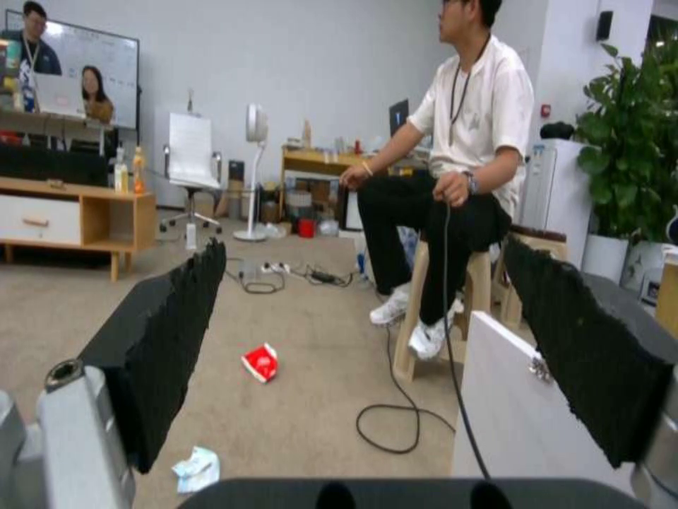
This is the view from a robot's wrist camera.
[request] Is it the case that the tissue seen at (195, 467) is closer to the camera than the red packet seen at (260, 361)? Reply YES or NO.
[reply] YES
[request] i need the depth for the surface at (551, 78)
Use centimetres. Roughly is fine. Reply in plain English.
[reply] The surface at (551, 78) sits 359 cm from the camera.
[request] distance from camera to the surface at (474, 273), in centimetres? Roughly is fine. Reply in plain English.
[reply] The range from the camera to the surface at (474, 273) is 122 cm.
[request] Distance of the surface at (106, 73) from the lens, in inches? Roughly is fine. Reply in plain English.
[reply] The distance from the camera to the surface at (106, 73) is 173 in.
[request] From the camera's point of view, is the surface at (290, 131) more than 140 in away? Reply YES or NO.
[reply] YES
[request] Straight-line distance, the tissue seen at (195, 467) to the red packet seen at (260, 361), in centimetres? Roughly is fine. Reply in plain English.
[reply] Measured point to point, the tissue seen at (195, 467) and the red packet seen at (260, 361) are 47 cm apart.
